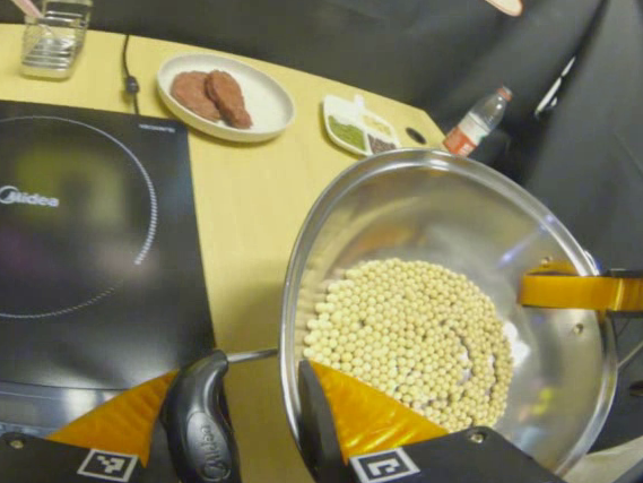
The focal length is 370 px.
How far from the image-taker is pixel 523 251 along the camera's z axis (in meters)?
0.29

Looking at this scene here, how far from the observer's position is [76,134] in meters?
0.28

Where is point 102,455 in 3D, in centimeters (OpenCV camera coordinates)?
(-5.3, 6.9, 6.8)

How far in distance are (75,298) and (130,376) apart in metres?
0.07

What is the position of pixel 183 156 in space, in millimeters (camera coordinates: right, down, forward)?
(-140, -98, 340)

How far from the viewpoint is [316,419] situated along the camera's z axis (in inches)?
4.17

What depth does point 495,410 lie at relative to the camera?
237 mm

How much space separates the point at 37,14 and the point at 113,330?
437mm

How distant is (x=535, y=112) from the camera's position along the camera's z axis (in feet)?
3.25

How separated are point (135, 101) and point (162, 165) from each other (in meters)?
0.17

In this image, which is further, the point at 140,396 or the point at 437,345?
the point at 437,345

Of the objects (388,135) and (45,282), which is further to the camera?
(388,135)

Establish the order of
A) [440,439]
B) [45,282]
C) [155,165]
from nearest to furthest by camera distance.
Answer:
[440,439], [45,282], [155,165]

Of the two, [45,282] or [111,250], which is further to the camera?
[111,250]

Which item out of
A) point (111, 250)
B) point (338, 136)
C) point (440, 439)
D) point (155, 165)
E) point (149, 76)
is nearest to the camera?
point (440, 439)

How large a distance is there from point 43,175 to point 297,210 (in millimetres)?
295

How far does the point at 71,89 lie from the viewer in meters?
0.36

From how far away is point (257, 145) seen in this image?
484 millimetres

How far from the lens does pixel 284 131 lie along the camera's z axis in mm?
537

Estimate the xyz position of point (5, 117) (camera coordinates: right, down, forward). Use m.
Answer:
(-0.316, -0.135, 0.240)

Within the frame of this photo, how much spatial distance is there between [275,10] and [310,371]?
0.71m

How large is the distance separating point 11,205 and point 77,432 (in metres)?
0.24

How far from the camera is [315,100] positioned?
659 millimetres
